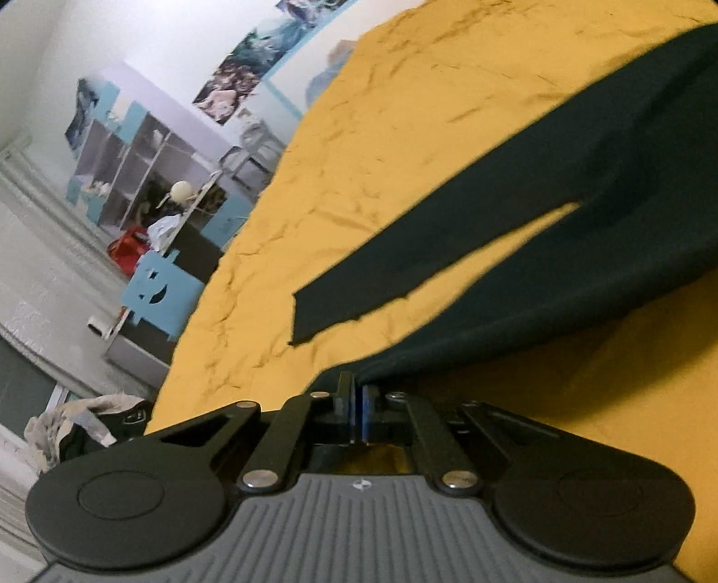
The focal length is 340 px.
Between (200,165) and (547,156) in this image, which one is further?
(200,165)

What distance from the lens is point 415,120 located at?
61.5 cm

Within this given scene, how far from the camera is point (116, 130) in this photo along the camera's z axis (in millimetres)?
1568

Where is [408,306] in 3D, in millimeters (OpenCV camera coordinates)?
(42, 13, 290)

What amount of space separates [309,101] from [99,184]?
1.78 meters

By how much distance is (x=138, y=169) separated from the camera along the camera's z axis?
1.89 meters

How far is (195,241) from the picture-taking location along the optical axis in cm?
205.7

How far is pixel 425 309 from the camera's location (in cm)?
27.4

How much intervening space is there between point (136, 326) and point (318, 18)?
205.6 cm

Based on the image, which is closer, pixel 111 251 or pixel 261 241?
pixel 261 241

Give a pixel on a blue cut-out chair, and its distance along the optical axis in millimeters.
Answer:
(160,296), 1643 millimeters

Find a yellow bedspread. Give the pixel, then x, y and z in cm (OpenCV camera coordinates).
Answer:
(360, 155), at (0.3, -29.3, 68.9)

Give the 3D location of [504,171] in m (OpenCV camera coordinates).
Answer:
(0.145, -0.120, 0.302)

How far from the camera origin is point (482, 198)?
0.30 m

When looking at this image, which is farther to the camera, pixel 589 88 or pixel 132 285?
pixel 132 285

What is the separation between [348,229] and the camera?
505 mm

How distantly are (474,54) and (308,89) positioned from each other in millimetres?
927

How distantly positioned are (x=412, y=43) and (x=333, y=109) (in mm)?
428

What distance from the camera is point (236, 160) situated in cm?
167.0
